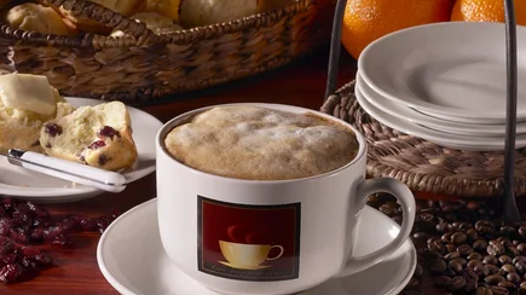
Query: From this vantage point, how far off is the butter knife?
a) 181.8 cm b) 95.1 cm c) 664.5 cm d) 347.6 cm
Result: b
